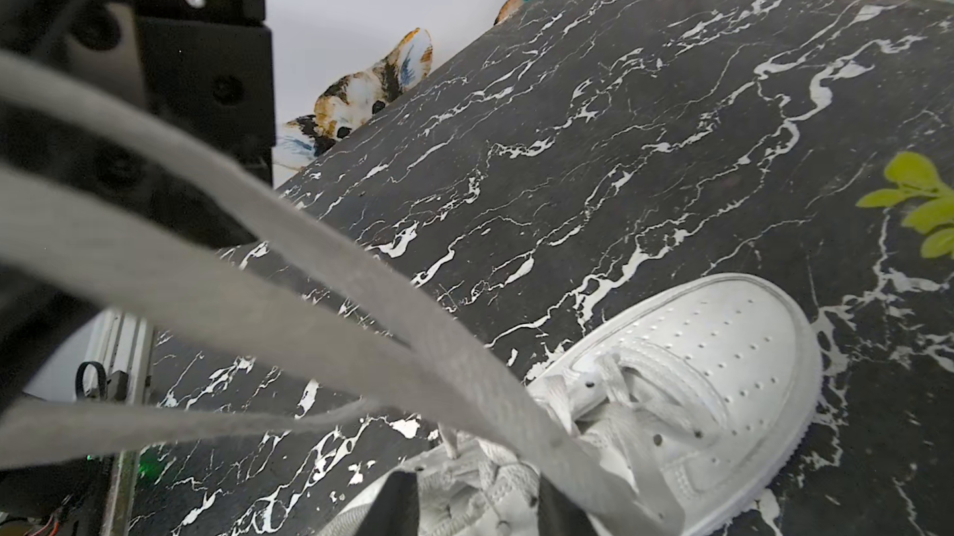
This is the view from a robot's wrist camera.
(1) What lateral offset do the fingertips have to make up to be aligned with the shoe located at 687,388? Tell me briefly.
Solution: Just about 82 millimetres to the right.
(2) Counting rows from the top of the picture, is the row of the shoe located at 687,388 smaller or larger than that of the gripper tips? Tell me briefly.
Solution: The row number is smaller for the shoe located at 687,388.
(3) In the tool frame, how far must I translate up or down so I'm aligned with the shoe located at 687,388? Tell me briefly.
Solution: It's 41 millimetres down.
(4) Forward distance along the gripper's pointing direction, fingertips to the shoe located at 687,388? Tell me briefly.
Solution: Around 71 millimetres to go.
